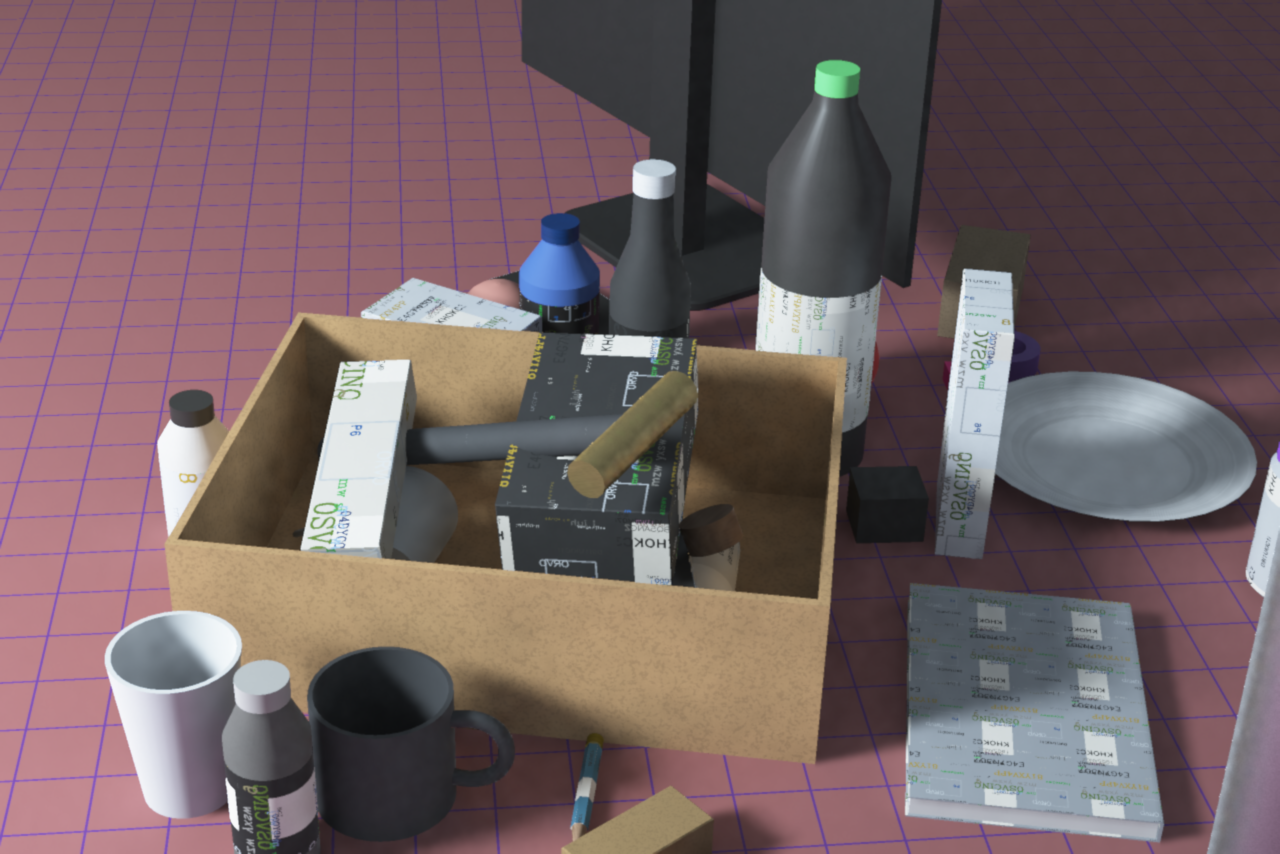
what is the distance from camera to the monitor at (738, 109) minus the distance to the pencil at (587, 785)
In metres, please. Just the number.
0.52
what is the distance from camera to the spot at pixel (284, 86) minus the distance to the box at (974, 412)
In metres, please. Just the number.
0.79
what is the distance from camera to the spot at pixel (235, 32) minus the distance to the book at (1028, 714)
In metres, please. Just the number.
1.03
